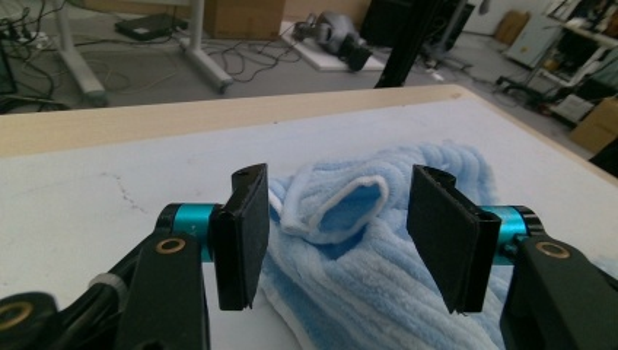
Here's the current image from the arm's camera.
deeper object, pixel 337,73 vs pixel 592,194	Pixel 337,73
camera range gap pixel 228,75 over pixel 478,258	60.9 inches
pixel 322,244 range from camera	6.6 inches
